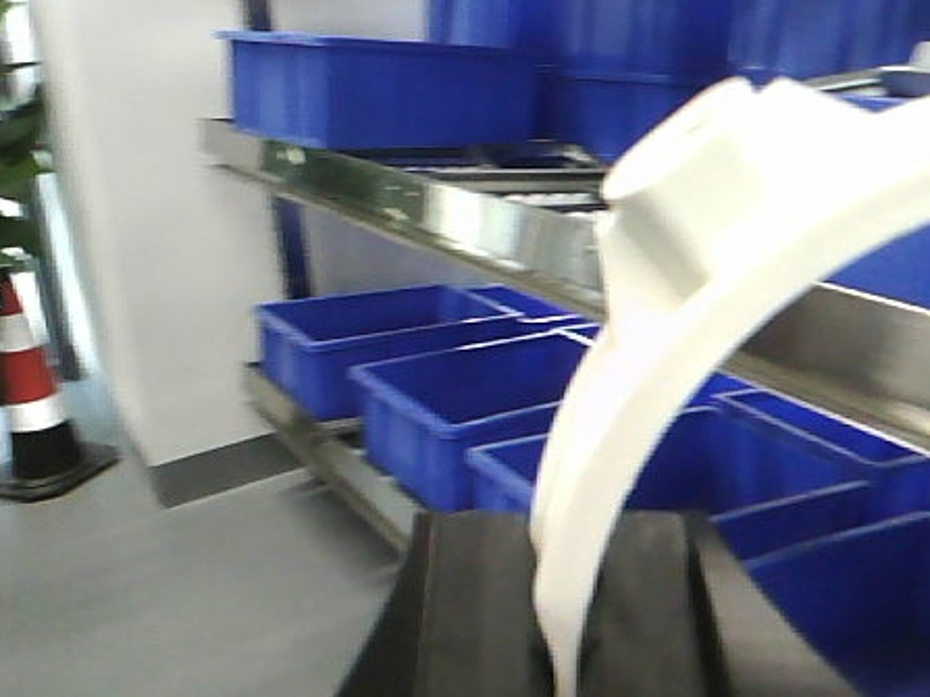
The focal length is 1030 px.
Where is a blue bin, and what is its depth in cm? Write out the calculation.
Location: (317, 92)
Opposite edges: (374, 146), (381, 43)
Apparent size = sqrt((381 - 374)^2 + (146 - 43)^2) = 103 px
Actual size: about 15.6 cm
Distance from the camera = focal length * actual size / apparent size = 1030 * 15.6 / 103 = 156.0 cm
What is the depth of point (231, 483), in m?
2.66
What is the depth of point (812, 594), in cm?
128.9
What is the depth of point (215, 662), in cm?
204.3
